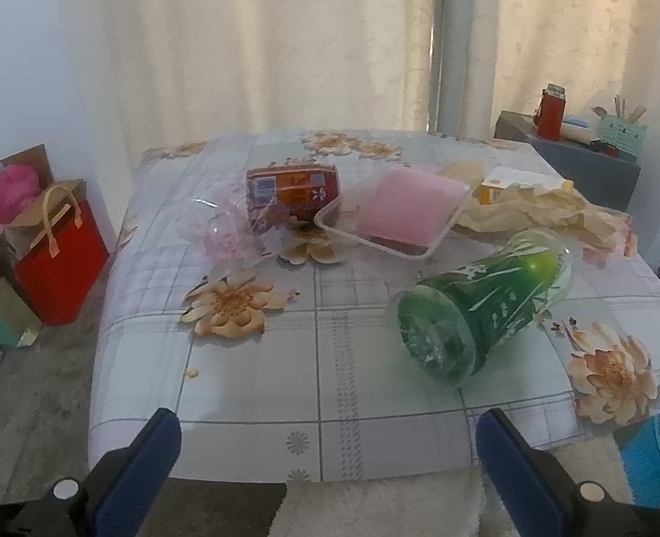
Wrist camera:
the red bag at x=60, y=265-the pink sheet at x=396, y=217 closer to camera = the pink sheet
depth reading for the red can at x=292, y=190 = 34.0 cm
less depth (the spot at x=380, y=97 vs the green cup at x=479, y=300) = the green cup at x=479, y=300
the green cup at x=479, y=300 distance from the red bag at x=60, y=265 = 108.1 cm
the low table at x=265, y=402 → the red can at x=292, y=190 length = 19.9 cm
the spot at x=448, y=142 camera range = 60.9 cm
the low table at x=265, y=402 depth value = 22.2 cm
